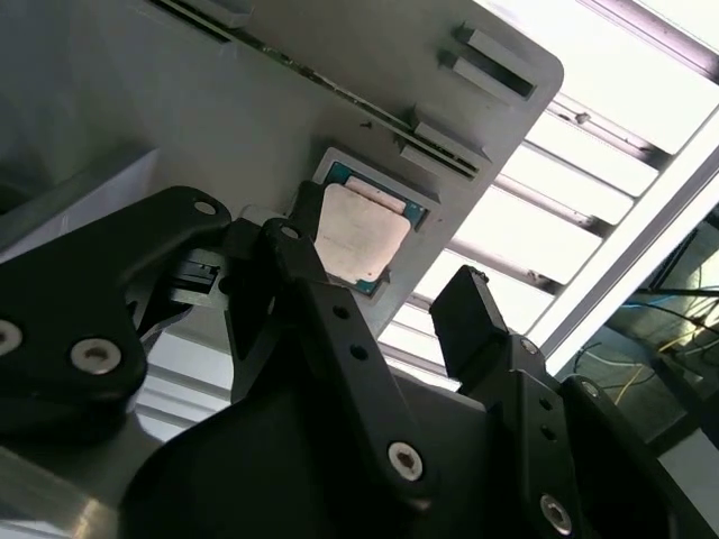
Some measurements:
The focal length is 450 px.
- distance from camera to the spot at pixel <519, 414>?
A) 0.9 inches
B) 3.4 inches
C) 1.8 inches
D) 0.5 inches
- B
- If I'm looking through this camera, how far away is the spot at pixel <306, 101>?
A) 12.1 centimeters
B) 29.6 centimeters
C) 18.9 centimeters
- C
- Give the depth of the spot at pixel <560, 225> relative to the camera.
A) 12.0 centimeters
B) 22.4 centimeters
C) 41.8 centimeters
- B
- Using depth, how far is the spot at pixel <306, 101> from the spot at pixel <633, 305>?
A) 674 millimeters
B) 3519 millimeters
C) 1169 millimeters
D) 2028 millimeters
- C
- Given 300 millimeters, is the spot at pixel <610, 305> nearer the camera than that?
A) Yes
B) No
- A
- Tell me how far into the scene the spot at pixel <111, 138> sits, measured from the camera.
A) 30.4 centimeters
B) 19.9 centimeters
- B
